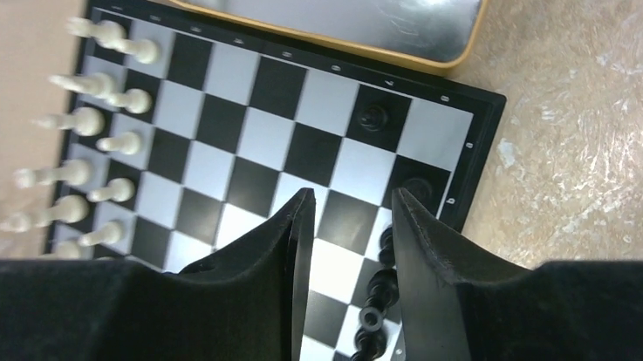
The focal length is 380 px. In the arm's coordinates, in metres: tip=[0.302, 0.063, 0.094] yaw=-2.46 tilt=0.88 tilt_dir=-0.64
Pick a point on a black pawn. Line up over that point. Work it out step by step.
Black pawn: pixel (373, 116)
Where the gripper would land: (388, 179)
Offset right in the image: about -0.005 m
Offset up in the image: about 0.034 m
Image right, in the arm's axes = (cos(yaw), sin(yaw)) = (cos(-2.46), sin(-2.46)) = (-0.777, -0.630)
Image up, in the arm's axes = (-sin(yaw), cos(yaw)) = (0.630, -0.777)
Move = offset right * image right + offset up * image up = -0.005 * (-0.777, -0.630) + 0.034 * (0.630, -0.777) = (0.025, -0.023) m
New position = tip + move = (0.302, 0.063) + (0.025, -0.023) = (0.327, 0.040) m
Distance to move = sqrt(0.025^2 + (-0.023)^2) = 0.034 m
Lined up to begin with (within 0.02 m)? 0.034 >= 0.02, so no
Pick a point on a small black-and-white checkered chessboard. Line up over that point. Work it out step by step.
Small black-and-white checkered chessboard: pixel (250, 130)
Where the gripper would land: (388, 179)
Offset right in the image: about -0.085 m
Offset up in the image: about 0.027 m
Image right, in the arm's axes = (cos(yaw), sin(yaw)) = (cos(-2.46), sin(-2.46)) = (-0.777, -0.630)
Image up, in the arm's axes = (-sin(yaw), cos(yaw)) = (0.630, -0.777)
Move = offset right * image right + offset up * image up = -0.085 * (-0.777, -0.630) + 0.027 * (0.630, -0.777) = (0.083, 0.033) m
New position = tip + move = (0.302, 0.063) + (0.083, 0.033) = (0.385, 0.096) m
Distance to move = sqrt(0.083^2 + 0.033^2) = 0.089 m
Lined up to begin with (within 0.02 m)? 0.089 >= 0.02, so no
